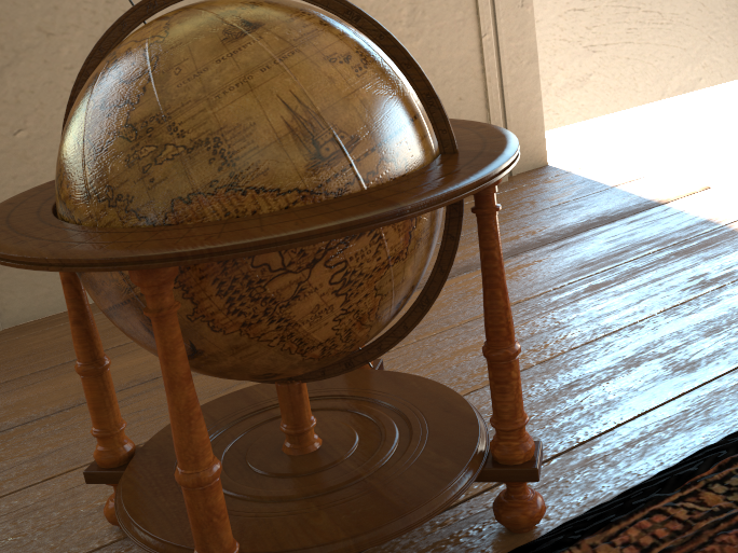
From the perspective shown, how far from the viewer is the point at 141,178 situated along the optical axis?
190 centimetres

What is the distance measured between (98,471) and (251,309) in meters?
0.96

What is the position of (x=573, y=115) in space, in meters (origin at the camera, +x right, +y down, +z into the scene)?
(1.62, -1.27, 7.49)

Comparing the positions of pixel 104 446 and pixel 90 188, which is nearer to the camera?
pixel 90 188

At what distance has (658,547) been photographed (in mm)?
2248

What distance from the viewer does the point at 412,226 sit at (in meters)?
2.07

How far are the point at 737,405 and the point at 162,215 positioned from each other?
1.88m

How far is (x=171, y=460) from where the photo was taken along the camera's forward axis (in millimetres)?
2558

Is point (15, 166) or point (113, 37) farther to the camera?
point (15, 166)

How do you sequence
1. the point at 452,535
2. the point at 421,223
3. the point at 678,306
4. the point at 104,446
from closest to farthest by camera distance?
the point at 421,223 < the point at 452,535 < the point at 104,446 < the point at 678,306

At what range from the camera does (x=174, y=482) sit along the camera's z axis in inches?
96.2

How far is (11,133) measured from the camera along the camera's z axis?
4.46 metres

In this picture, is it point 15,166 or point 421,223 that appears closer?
point 421,223

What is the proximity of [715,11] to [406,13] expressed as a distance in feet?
12.9

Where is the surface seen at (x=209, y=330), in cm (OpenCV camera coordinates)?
(-33, 11, 200)

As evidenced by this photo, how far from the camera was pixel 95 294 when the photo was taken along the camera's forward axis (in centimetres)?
211

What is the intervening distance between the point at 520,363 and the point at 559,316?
1.50ft

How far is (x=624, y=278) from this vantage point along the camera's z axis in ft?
13.3

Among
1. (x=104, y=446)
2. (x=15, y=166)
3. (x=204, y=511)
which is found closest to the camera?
(x=204, y=511)

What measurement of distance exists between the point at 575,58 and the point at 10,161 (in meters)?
4.53

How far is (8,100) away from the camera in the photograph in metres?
4.42

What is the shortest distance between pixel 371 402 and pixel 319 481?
1.39 feet

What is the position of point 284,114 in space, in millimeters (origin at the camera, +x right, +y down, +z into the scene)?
(-167, -320, 1890)
